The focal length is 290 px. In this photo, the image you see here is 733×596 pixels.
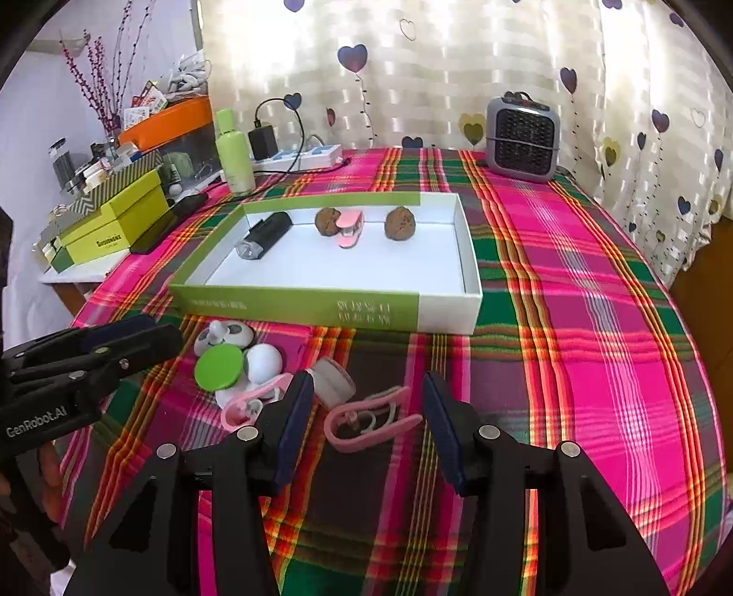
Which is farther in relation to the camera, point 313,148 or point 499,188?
point 313,148

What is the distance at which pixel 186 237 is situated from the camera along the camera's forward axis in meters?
0.342

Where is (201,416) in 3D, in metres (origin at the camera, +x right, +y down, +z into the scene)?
(-0.106, 0.075, 0.149)

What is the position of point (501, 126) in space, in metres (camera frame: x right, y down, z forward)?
(0.200, -0.257, 0.332)

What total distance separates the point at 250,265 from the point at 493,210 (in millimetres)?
273

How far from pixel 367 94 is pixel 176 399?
60.3 centimetres

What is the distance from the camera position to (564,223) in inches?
10.90

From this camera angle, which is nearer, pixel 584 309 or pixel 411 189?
pixel 584 309

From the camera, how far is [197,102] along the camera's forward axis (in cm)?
44.1

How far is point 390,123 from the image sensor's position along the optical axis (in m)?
0.519

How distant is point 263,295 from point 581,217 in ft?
1.274

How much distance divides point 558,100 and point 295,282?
0.658m

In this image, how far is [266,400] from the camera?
147mm

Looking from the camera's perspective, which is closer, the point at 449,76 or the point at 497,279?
the point at 497,279

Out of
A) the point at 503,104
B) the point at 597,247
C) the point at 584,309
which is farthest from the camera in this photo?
the point at 503,104

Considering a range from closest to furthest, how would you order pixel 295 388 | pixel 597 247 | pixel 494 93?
pixel 295 388, pixel 597 247, pixel 494 93

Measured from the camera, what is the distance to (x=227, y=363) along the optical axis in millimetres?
145

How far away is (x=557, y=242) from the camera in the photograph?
0.813 ft

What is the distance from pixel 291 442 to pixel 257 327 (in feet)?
0.452

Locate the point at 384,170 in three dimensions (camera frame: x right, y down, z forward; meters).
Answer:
(0.029, -0.204, 0.423)

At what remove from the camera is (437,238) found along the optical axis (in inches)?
10.27

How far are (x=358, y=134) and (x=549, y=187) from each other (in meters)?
0.404

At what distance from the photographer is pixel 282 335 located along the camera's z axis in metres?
0.194
